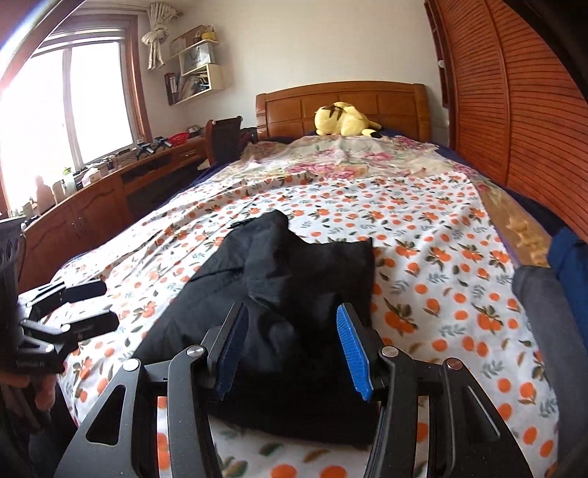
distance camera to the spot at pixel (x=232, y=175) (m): 1.07
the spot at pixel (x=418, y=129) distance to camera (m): 1.32
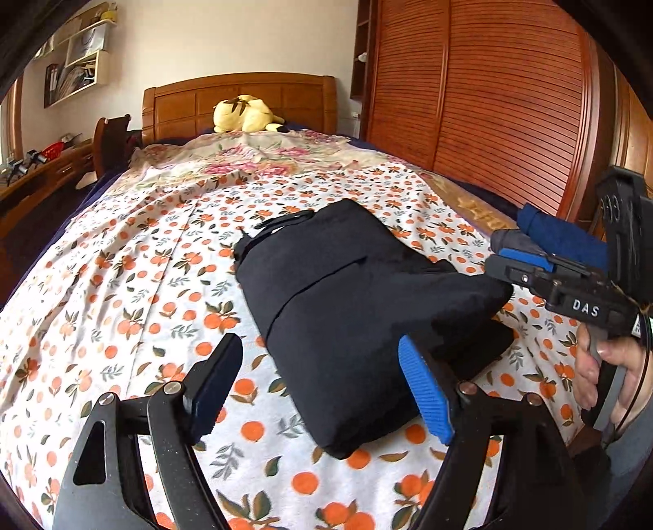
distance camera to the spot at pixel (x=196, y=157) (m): 1.03
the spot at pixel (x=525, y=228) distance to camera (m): 0.38
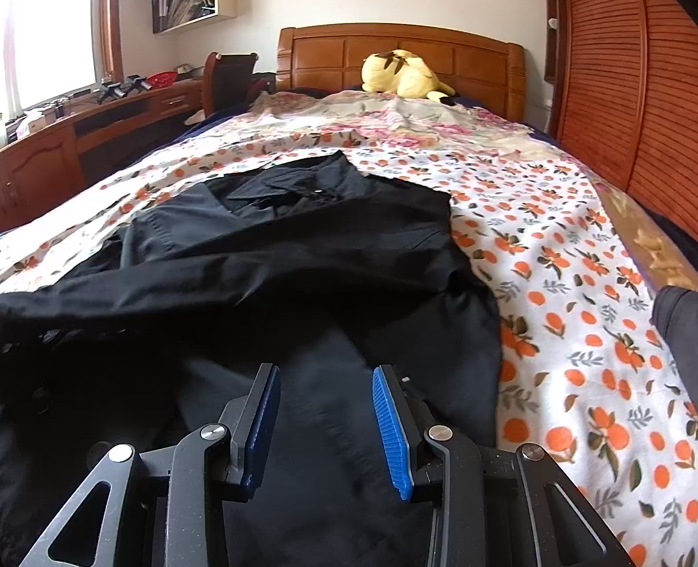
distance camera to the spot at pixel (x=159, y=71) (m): 1.53
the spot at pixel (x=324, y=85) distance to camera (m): 1.51
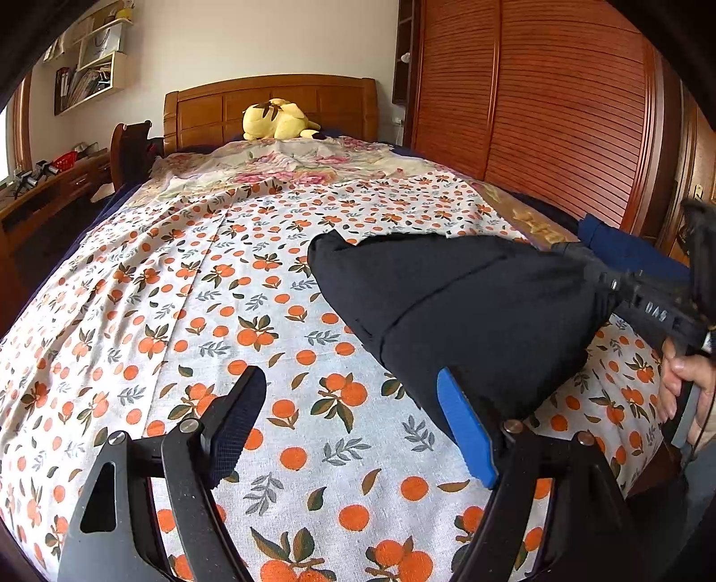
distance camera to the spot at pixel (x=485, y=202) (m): 0.67
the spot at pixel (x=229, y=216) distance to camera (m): 0.57
